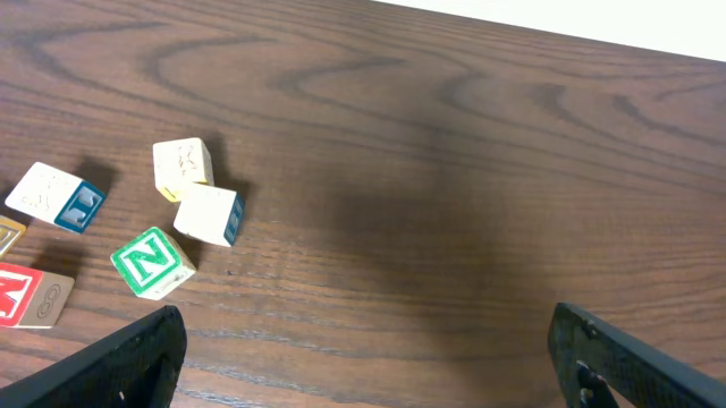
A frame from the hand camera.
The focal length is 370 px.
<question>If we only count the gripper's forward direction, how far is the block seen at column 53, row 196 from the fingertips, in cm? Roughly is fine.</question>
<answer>12 centimeters.</answer>
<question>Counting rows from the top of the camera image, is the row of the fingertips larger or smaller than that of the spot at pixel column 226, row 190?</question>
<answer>Larger.</answer>
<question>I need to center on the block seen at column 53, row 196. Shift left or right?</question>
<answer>Left.</answer>
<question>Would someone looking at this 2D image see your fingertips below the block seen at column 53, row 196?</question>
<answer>Yep.</answer>
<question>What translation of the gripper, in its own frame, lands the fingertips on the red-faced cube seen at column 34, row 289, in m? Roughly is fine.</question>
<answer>Left 0.18 meters, then down 0.05 meters, then forward 0.09 meters.</answer>
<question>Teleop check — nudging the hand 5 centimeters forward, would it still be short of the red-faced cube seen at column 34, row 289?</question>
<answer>Yep.</answer>
